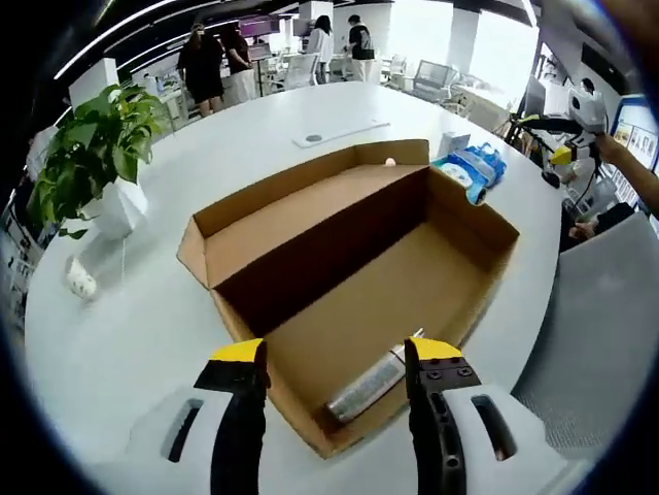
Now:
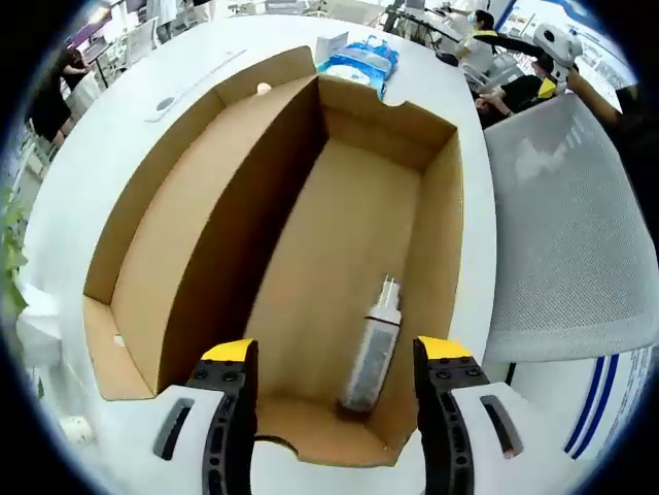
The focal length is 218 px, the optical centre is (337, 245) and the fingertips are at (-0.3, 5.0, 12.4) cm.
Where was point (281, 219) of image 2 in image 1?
[352, 269]
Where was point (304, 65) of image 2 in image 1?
[422, 155]
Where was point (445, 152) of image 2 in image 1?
[503, 254]
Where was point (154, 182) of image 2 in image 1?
[278, 194]
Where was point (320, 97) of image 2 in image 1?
[427, 186]
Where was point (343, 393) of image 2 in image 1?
[332, 397]
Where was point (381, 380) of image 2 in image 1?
[370, 401]
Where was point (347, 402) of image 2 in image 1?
[331, 406]
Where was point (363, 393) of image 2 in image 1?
[348, 405]
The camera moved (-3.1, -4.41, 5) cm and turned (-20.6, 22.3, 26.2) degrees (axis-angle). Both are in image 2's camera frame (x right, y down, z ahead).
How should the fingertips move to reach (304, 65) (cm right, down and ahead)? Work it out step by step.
In image 1: (422, 155)
Lens distortion: too large to triangulate
Estimated depth ~ 16.2 cm
Right of the camera ~ -3.3 cm
Down from the camera ~ -18.1 cm
From the fingertips = (right, down, depth) - fingertips = (-3.3, -18.1, 16.2) - (-0.3, 5.0, 12.4) = (-3.0, -23.1, 3.8) cm
Between the fingers? no
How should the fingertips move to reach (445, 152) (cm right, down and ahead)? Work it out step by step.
In image 1: (503, 254)
Lens distortion: too large to triangulate
Estimated depth ~ 19.2 cm
Right of the camera ~ 11.3 cm
Down from the camera ~ -9.7 cm
From the fingertips = (right, down, depth) - fingertips = (11.3, -9.7, 19.2) - (-0.3, 5.0, 12.4) = (11.6, -14.7, 6.8) cm
Between the fingers? no
